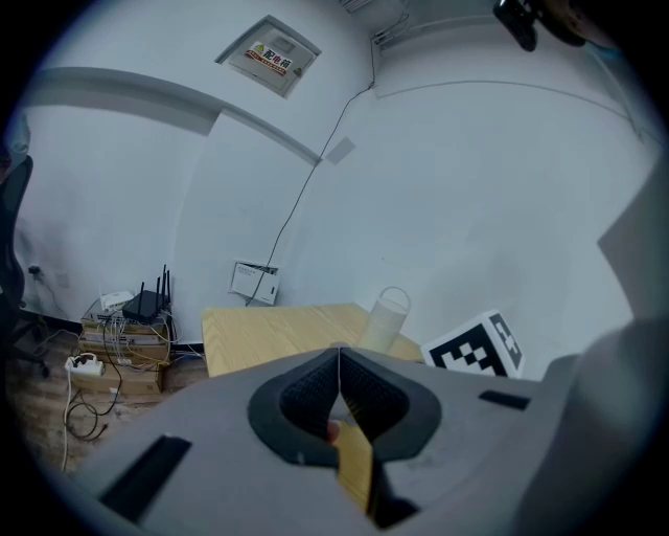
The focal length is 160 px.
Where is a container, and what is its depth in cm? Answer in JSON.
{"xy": [386, 318], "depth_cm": 23.9}
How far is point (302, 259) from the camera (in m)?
1.06
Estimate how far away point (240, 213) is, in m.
0.79
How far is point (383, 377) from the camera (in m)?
0.07
